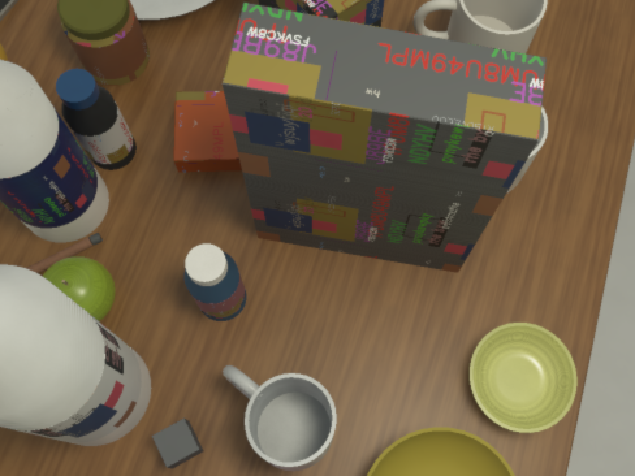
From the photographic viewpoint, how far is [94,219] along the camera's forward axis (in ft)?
2.376

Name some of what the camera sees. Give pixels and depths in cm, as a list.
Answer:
- bottle (20, 357): 44.4 cm
- jar (103, 30): 69.6 cm
- pen (67, 252): 72.2 cm

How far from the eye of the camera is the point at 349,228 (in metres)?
0.661

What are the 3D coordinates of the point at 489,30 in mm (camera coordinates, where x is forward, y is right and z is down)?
(697, 154, -186)

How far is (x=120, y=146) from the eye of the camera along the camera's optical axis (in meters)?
0.723

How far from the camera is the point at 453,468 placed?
66.6 cm

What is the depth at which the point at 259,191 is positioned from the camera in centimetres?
61.9

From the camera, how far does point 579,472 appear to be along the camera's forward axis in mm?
1303

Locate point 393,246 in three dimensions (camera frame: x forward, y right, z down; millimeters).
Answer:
(685, 66, 7)

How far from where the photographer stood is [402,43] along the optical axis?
0.470m

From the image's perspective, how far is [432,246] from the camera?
66.6 centimetres
